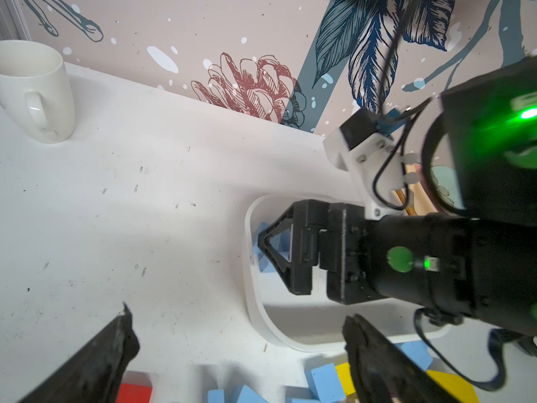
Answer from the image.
Along the tool axis, the blue bar block at pixel <324, 381> sits beyond the tool tip by 6 cm.
The left-right offset of the blue bar block at pixel <324, 381> with respect to the end effector is 9 cm right.
In the camera picture, the jaws need to travel toward the blue bar block at pixel <324, 381> by going down.
